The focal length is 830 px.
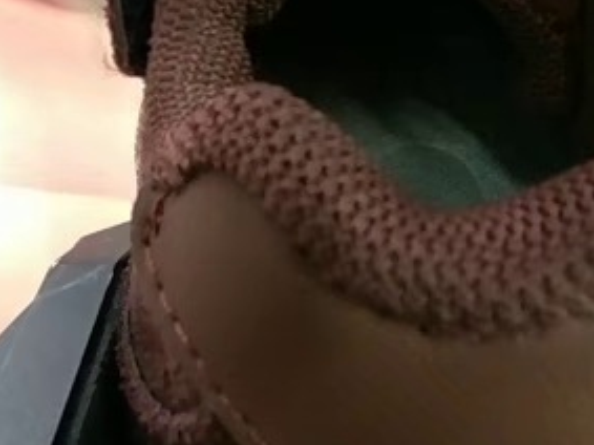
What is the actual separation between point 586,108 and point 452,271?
0.03 meters

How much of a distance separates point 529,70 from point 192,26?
0.03 meters

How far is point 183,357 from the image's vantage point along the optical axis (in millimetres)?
62

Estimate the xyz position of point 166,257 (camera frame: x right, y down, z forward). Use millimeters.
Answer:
(-10, 3, 62)

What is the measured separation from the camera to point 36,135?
0.34 meters

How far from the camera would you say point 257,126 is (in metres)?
0.06

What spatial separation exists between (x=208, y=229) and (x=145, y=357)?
0.050ft

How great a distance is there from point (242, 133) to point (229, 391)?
0.74 inches

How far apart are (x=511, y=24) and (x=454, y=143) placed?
0.045ft

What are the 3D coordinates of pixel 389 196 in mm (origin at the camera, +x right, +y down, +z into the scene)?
(6, -2, 56)

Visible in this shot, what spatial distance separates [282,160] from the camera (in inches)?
2.20

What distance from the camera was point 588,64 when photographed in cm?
7.1

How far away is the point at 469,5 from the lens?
0.08m

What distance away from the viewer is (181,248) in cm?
6.1

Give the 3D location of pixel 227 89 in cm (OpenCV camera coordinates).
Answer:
(-0.5, -1.0, 6.2)

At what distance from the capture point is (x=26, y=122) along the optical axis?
1.133 ft

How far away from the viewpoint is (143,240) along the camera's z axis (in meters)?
0.06
